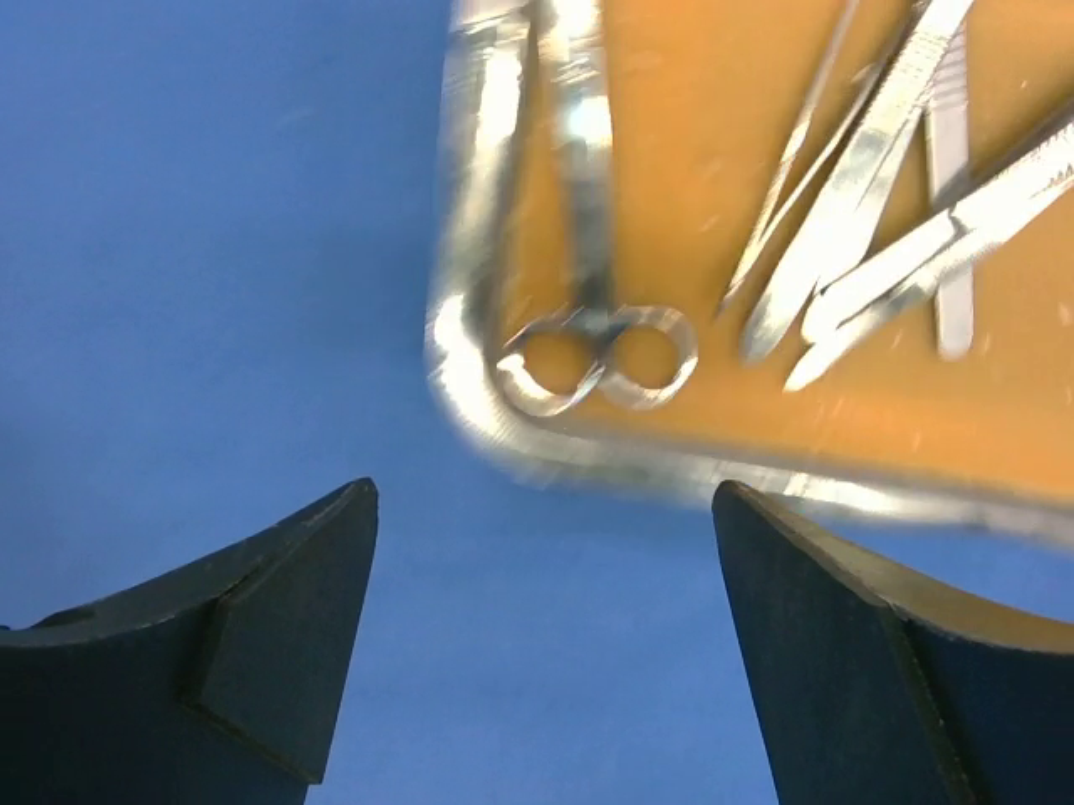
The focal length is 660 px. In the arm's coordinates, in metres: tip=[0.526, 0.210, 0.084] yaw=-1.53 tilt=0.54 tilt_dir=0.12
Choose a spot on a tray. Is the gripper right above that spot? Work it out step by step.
Tray: at (903, 435)
Spot straight below the gripper: (555, 412)
Gap right in the picture ~ 0.107 m
Gap up in the picture ~ -0.007 m
Picture right, in the arm's axes = (cos(yaw), sin(yaw)) = (cos(-1.53), sin(-1.53)) = (0.041, -0.999)
Picture up, in the arm's axes = (-sin(yaw), cos(yaw)) = (0.999, 0.041)
Move = gap right * picture right + gap up * picture up = 0.107 * (0.041, -0.999) + (-0.007) * (0.999, 0.041) = (-0.003, -0.107) m
Goal = tip + move = (0.526, 0.210) + (-0.003, -0.107) = (0.523, 0.103) m
Distance to move = sqrt((-0.003)**2 + (-0.107)**2) = 0.107 m
Lined up (within 0.02 m)? 0.107 >= 0.02, so no
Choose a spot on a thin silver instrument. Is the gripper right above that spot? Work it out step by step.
Thin silver instrument: at (1004, 205)
Spot straight below the gripper: (555, 412)
Gap right in the picture ~ 0.116 m
Gap up in the picture ~ 0.060 m
Picture right, in the arm's axes = (cos(yaw), sin(yaw)) = (cos(-1.53), sin(-1.53)) = (0.041, -0.999)
Picture up, in the arm's axes = (-sin(yaw), cos(yaw)) = (0.999, 0.041)
Move = gap right * picture right + gap up * picture up = 0.116 * (0.041, -0.999) + 0.060 * (0.999, 0.041) = (0.065, -0.113) m
Goal = tip + move = (0.526, 0.210) + (0.065, -0.113) = (0.591, 0.097) m
Distance to move = sqrt(0.065**2 + (-0.113)**2) = 0.130 m
Lined up (within 0.02 m)? 0.130 >= 0.02, so no
